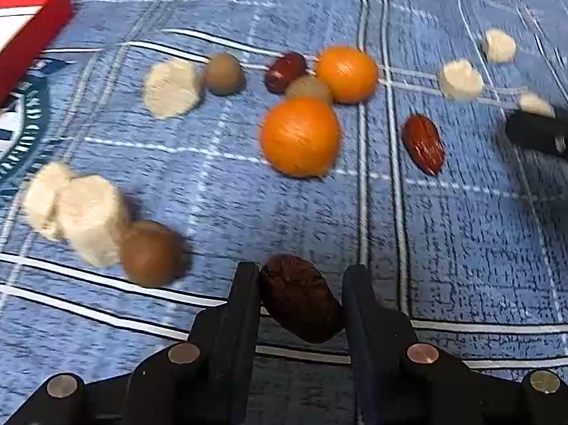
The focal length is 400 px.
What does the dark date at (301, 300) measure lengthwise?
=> Looks like 1.2 in.
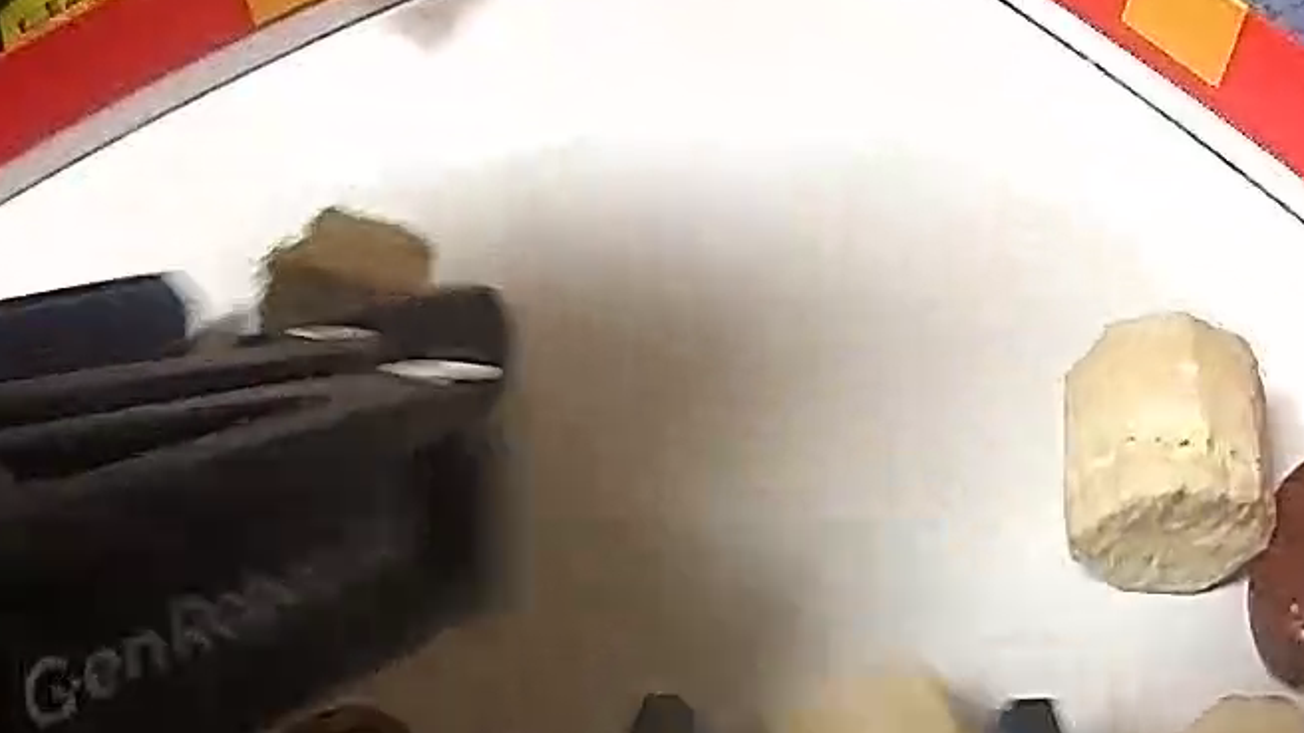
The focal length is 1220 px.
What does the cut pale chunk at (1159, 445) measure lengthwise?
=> Looks like 1.4 in.
